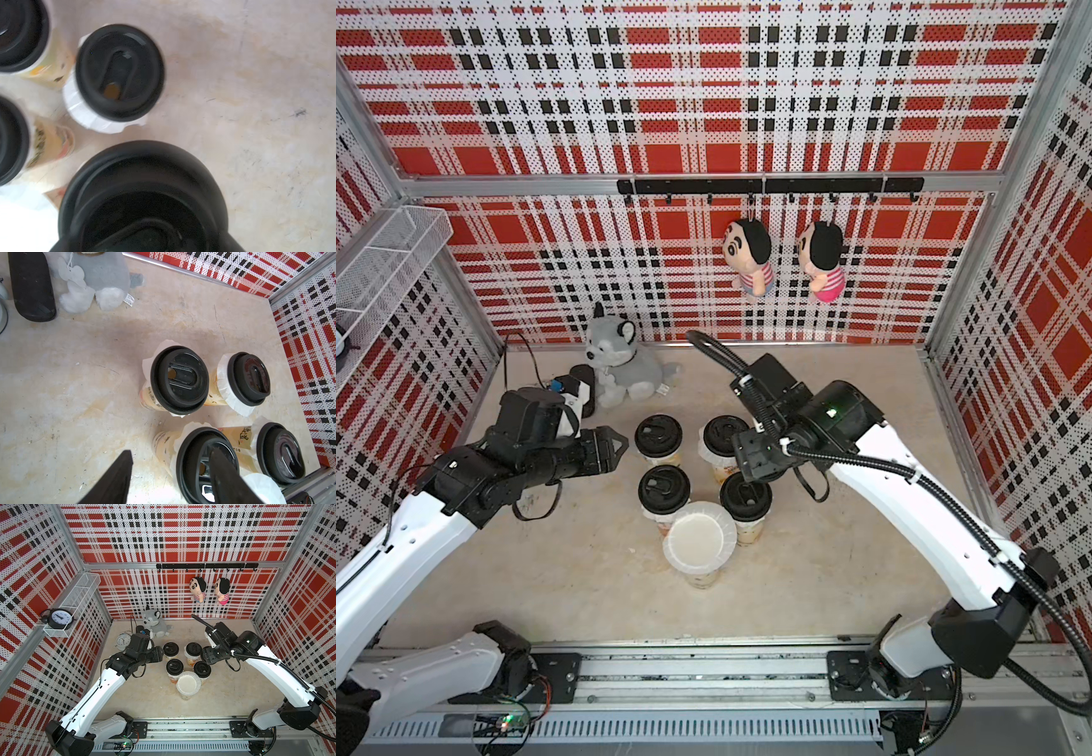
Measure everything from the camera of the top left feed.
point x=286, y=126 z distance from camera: 0.401 m
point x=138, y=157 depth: 0.093 m
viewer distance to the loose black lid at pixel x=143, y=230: 0.086 m
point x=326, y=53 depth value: 0.425 m
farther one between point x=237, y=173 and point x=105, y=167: Point x=237, y=173
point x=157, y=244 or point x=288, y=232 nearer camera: Point x=157, y=244
